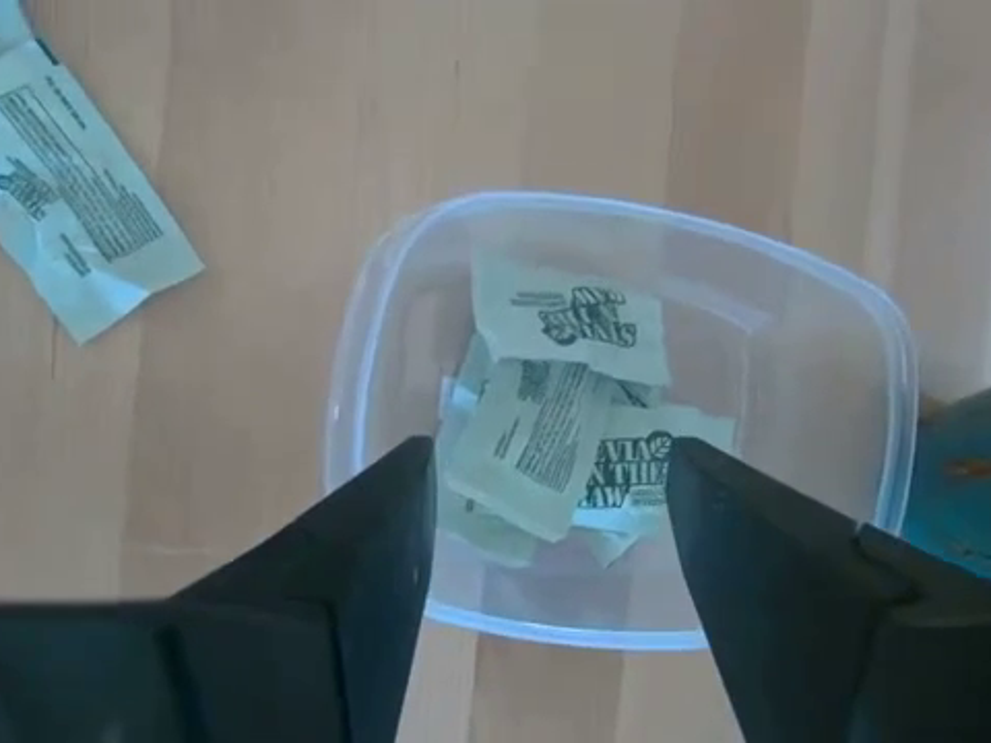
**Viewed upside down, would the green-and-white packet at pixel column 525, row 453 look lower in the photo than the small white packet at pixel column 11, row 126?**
No.

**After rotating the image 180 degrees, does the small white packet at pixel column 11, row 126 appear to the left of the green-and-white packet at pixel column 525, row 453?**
No.

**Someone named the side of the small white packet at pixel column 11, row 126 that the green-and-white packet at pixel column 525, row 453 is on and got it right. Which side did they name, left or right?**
Right.

